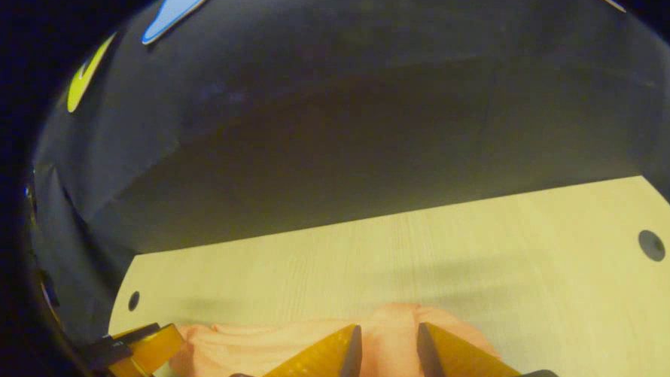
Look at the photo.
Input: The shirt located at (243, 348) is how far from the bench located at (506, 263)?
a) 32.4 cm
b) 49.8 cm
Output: a)
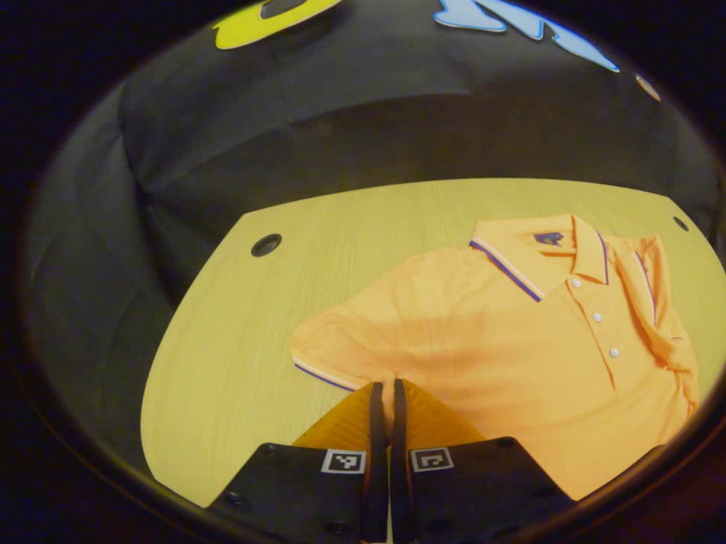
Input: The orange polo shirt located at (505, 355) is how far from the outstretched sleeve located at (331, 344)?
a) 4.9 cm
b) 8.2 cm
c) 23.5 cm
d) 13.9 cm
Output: d)
